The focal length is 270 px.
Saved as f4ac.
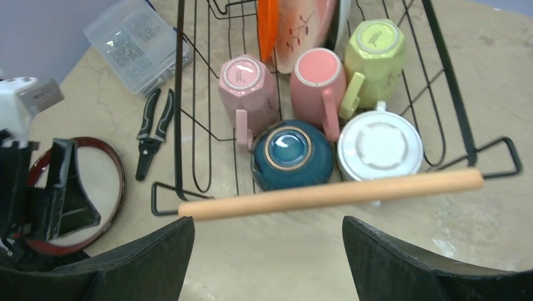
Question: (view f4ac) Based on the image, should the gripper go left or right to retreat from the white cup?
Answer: left

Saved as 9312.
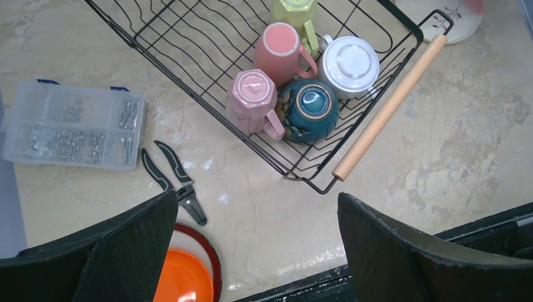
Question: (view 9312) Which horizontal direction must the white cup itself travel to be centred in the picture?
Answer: left

